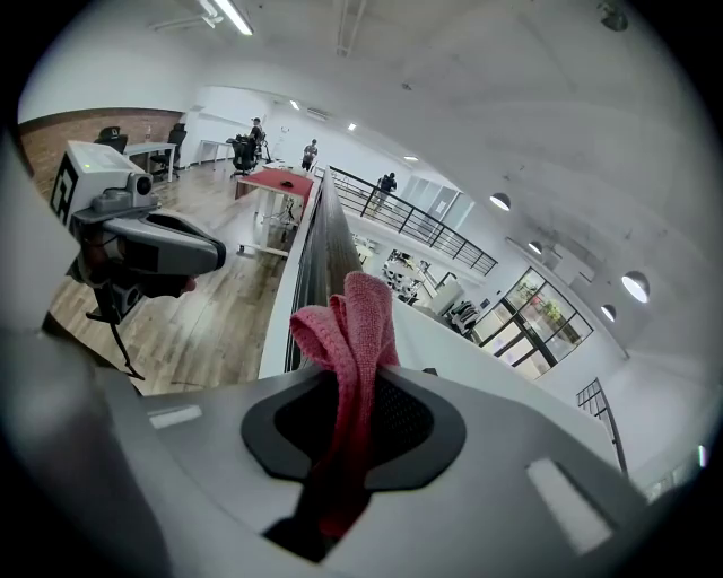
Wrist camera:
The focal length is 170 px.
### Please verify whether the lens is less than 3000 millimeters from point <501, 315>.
No.

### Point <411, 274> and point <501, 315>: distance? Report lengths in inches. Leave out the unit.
147.7

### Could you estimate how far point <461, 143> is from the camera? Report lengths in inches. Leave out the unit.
106.4

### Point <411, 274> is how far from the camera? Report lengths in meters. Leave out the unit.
5.702

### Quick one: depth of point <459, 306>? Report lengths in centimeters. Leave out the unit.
646.3

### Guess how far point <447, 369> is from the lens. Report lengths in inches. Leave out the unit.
51.1

